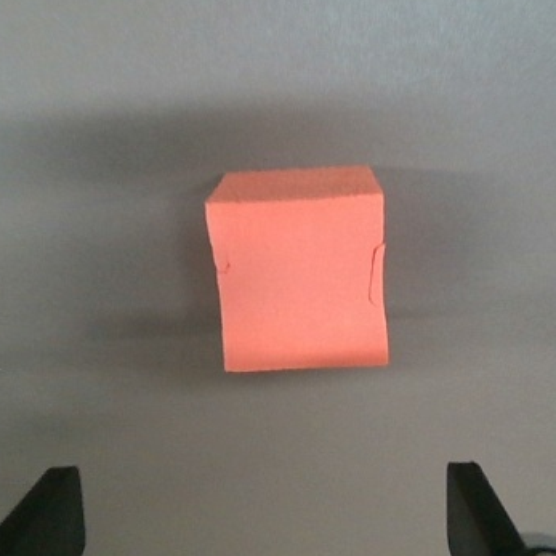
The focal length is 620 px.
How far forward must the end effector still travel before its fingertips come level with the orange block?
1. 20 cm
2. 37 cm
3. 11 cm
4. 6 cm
4
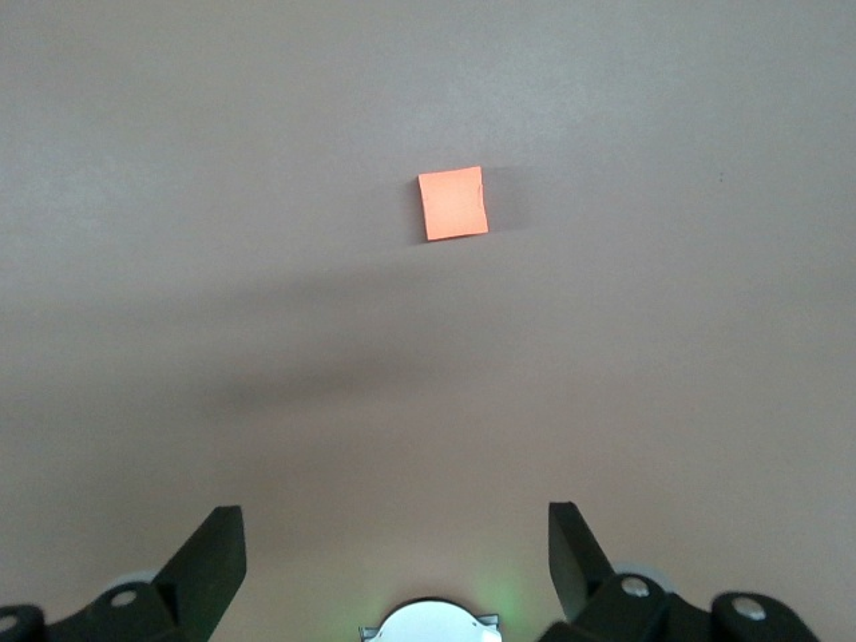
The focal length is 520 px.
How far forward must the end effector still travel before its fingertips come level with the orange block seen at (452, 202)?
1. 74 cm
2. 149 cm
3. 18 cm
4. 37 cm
4
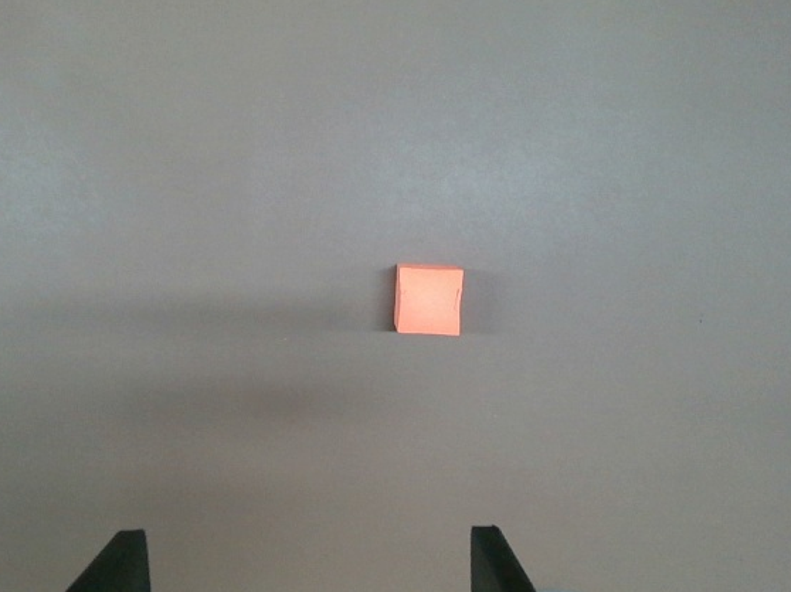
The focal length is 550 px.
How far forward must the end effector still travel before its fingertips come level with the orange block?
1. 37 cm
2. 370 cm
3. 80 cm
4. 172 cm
1
